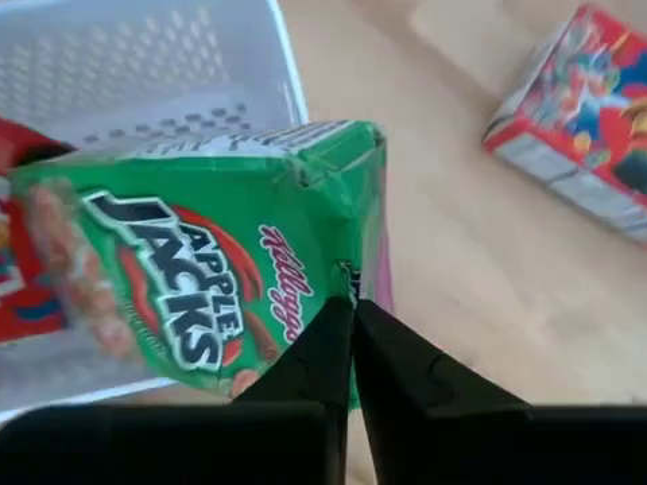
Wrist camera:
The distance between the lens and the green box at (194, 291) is 0.126 m.
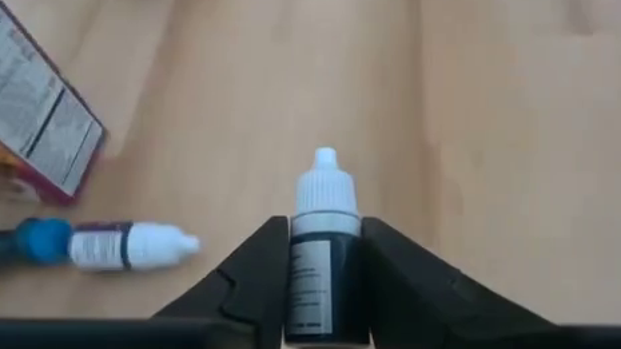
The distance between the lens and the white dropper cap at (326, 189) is 0.101 m.
